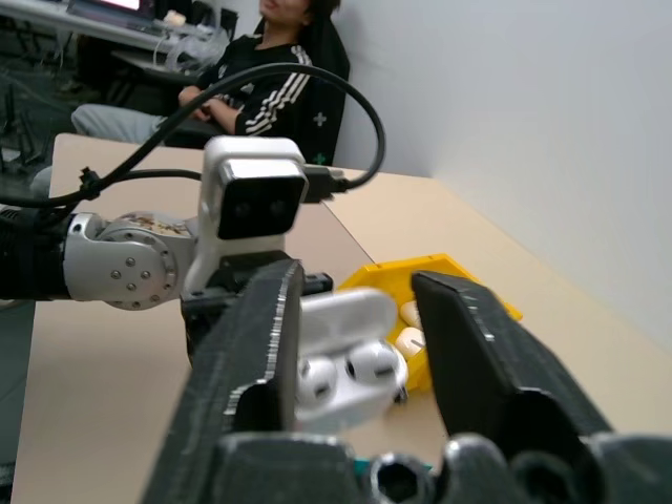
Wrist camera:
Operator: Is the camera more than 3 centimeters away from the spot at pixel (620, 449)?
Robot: yes
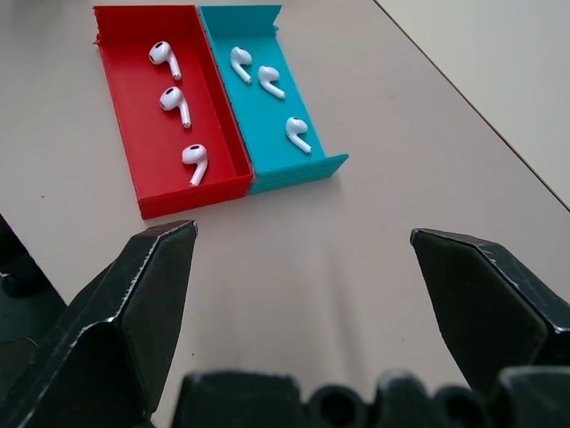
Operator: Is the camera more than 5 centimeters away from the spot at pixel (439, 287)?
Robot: yes
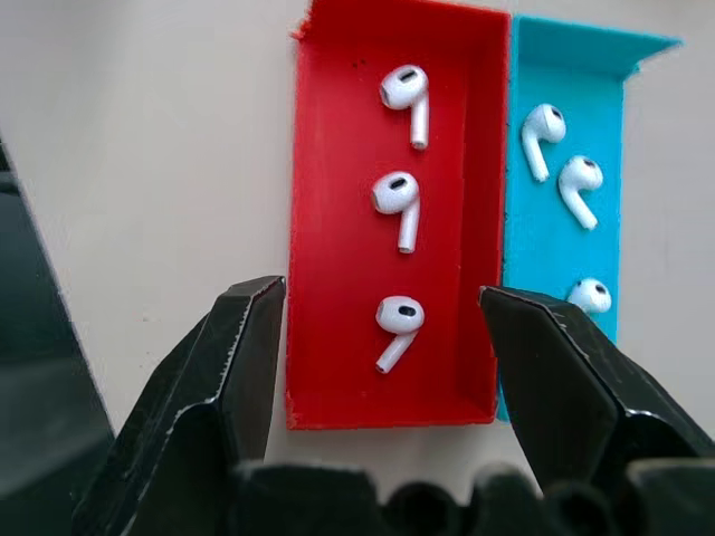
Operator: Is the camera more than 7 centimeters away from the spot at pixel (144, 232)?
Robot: yes
